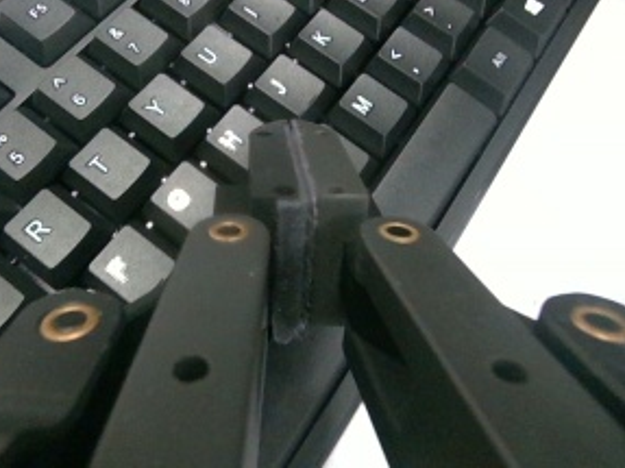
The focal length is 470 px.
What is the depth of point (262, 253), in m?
0.07
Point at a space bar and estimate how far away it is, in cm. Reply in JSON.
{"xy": [438, 155], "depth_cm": 11.5}
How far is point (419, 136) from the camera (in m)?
0.12
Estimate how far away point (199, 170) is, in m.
0.10
